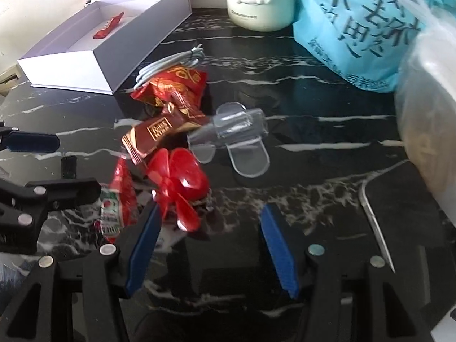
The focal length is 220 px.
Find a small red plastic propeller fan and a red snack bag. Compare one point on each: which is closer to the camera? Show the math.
Small red plastic propeller fan: pixel (179, 177), depth ≈ 12.3 cm
Red snack bag: pixel (114, 20), depth ≈ 34.2 cm
Comparison: 12.3 < 34.2
Closer: small red plastic propeller fan
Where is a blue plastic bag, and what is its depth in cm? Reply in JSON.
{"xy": [349, 22], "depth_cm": 14.1}
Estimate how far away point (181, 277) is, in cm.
11.9
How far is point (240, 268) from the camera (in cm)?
11.9
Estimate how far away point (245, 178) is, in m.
0.154
